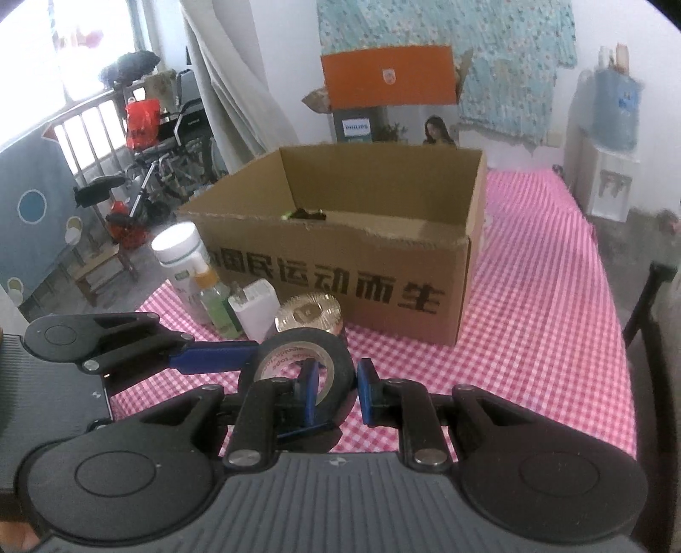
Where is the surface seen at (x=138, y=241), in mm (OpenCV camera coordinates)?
(-1190, -292, 1612)

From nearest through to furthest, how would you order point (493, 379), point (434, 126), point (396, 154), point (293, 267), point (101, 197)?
1. point (493, 379)
2. point (293, 267)
3. point (396, 154)
4. point (434, 126)
5. point (101, 197)

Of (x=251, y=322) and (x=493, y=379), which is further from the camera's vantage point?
(x=251, y=322)

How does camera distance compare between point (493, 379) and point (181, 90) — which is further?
point (181, 90)

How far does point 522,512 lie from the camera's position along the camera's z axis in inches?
1.44

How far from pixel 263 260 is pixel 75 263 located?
2.189 m

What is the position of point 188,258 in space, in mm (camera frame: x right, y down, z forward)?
(-147, -31, 287)

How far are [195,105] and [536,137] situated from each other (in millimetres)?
1802

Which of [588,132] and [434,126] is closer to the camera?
[434,126]

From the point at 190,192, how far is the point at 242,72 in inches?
31.30

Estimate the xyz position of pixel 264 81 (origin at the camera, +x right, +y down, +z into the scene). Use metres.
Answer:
(-0.312, -0.890, 1.120)

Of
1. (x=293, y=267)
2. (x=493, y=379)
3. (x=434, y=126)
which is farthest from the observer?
(x=434, y=126)

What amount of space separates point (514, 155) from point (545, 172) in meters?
1.162

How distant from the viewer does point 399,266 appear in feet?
0.748

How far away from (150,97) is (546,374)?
2689 millimetres

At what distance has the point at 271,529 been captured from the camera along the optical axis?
3.8 cm

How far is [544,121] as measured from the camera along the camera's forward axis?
3.890 feet

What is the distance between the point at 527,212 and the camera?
40.1cm

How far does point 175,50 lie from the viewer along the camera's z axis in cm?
168.7

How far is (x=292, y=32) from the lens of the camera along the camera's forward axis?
1152 mm

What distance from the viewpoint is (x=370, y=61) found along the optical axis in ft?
2.682

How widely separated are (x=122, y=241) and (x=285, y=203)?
65.49 inches

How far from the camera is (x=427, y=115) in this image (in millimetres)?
905
